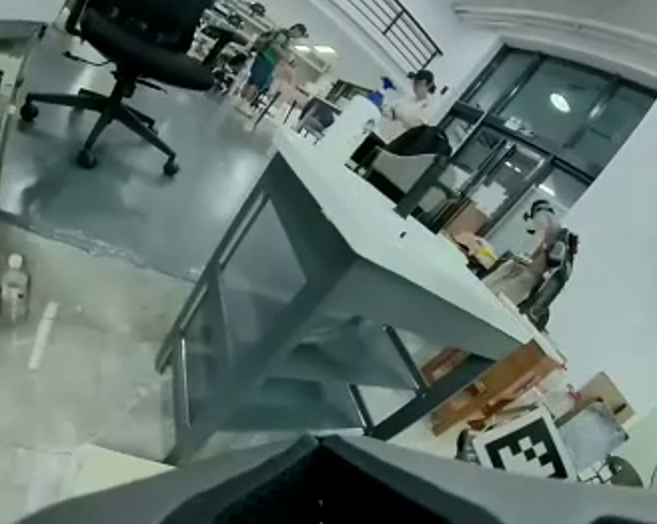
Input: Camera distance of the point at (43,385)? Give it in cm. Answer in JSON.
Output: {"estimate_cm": 55.4}
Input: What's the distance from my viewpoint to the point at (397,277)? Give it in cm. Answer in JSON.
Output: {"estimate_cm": 35.4}
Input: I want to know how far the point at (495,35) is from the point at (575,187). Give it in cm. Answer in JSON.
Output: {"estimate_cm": 372.8}
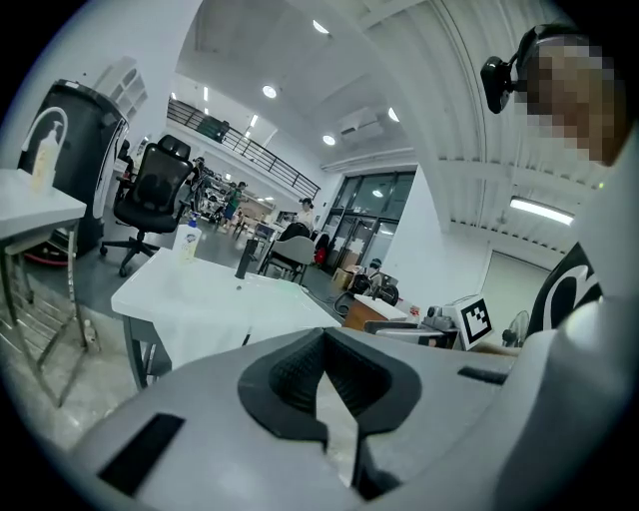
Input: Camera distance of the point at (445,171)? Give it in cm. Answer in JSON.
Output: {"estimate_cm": 167.3}
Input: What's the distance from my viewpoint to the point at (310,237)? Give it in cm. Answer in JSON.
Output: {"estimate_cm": 166.6}
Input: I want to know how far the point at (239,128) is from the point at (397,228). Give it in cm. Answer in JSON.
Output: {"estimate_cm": 693.4}
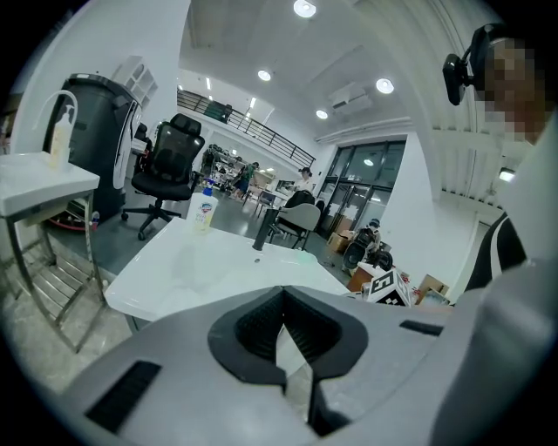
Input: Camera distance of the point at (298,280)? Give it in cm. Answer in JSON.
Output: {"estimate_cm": 46.8}
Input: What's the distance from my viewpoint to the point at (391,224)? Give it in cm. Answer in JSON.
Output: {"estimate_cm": 285.2}
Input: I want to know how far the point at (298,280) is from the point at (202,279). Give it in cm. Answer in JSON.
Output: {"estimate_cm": 33.2}
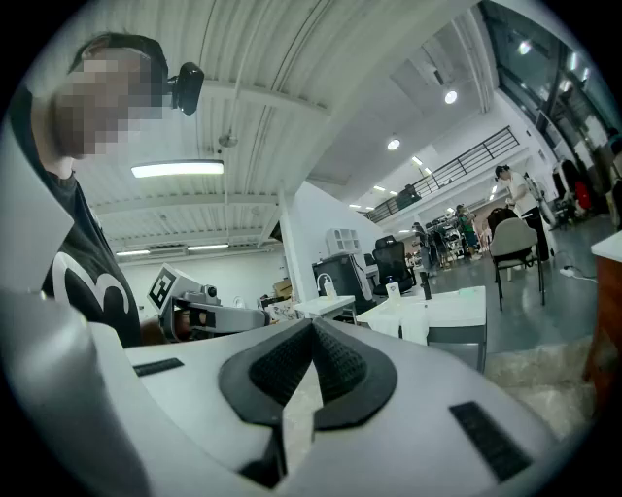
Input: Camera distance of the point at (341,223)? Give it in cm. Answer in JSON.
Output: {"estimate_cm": 430.8}
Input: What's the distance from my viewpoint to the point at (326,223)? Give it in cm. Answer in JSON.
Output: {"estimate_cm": 399.6}
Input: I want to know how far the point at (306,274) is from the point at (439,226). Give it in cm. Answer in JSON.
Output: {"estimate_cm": 572.7}
